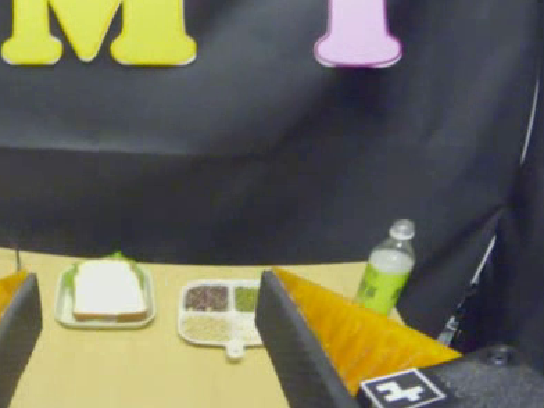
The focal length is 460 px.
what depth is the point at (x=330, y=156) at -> 87.1cm.
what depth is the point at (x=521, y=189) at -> 91.7cm.
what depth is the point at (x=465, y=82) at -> 85.0cm.
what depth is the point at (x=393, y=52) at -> 78.9cm.
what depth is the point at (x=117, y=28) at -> 68.0cm.
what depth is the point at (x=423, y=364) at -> 9.8cm.
